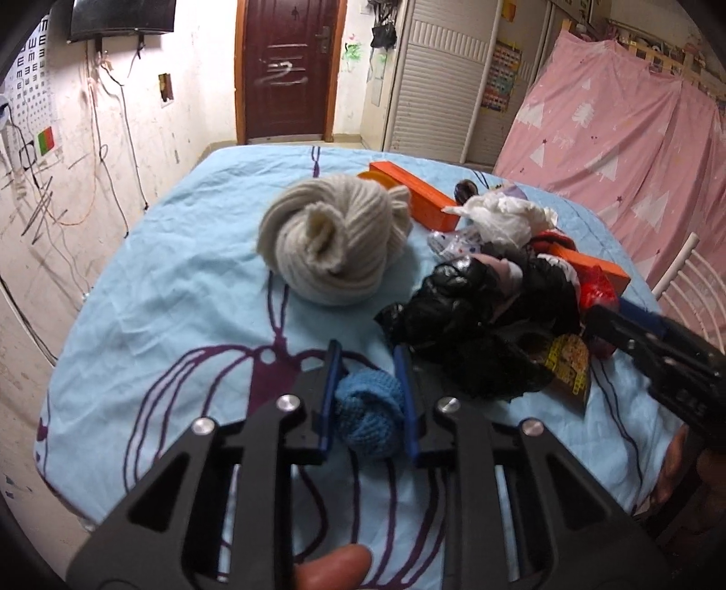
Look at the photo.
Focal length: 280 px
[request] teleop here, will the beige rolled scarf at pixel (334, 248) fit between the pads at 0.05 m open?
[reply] no
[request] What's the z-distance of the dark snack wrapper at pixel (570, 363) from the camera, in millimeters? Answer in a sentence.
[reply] In this image, the depth of the dark snack wrapper at pixel (570, 363) is roughly 125 mm.
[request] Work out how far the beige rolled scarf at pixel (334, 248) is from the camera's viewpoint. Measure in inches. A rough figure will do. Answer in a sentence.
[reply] The beige rolled scarf at pixel (334, 248) sits 5 in from the camera.
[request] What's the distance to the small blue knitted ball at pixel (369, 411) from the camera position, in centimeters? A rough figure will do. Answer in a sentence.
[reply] Relative to the camera, the small blue knitted ball at pixel (369, 411) sits at a depth of 9 cm.
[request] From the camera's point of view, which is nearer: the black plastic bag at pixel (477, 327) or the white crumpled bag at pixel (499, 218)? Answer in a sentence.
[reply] Of the black plastic bag at pixel (477, 327) and the white crumpled bag at pixel (499, 218), the lower depth value goes to the black plastic bag.
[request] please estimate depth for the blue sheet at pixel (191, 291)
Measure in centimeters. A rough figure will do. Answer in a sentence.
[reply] The distance between the lens and the blue sheet at pixel (191, 291) is 14 cm.
